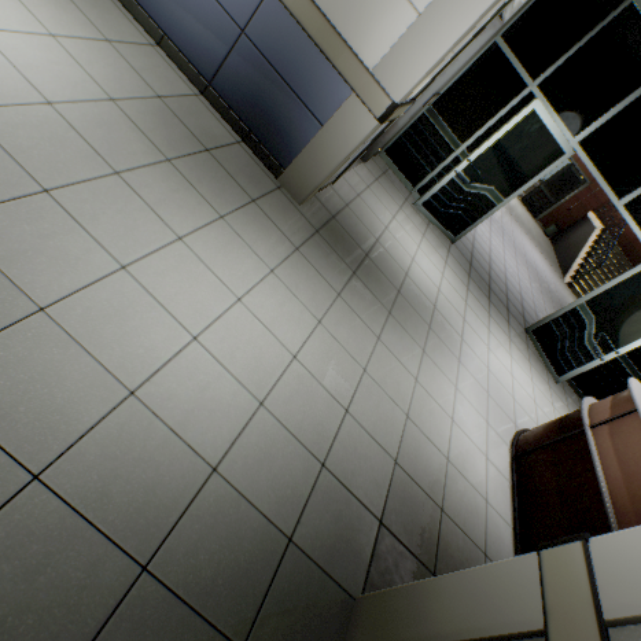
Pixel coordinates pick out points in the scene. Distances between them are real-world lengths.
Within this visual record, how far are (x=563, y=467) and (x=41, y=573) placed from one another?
3797 millimetres

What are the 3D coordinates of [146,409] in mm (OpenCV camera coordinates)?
(-763, 396, 1907)

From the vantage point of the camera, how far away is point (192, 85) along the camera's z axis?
3.86 m

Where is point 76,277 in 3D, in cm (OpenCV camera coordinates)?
(-112, -19, 204)

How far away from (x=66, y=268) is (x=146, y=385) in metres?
0.65

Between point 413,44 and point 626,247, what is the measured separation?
739 inches

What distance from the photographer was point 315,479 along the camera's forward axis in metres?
2.35

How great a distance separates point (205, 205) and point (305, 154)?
1185 mm

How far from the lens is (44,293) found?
1891mm

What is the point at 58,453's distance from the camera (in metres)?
1.58

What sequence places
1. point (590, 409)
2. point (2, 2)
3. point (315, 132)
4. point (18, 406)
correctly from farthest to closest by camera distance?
1. point (590, 409)
2. point (315, 132)
3. point (2, 2)
4. point (18, 406)

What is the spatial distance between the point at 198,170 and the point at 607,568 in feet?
10.4

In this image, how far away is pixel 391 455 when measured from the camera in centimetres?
295

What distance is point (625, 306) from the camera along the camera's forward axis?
6.43 meters

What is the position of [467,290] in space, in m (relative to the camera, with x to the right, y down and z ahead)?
(2.10, -0.41, 6.28)

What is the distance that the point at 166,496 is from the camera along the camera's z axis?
1.75 metres

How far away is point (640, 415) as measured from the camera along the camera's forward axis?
3.45m

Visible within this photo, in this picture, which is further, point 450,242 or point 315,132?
point 450,242

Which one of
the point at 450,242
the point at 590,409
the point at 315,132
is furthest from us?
the point at 450,242

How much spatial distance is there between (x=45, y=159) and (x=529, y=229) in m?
15.7

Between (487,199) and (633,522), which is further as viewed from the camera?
(487,199)

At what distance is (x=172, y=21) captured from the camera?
146 inches

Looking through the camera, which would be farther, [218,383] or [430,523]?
[430,523]
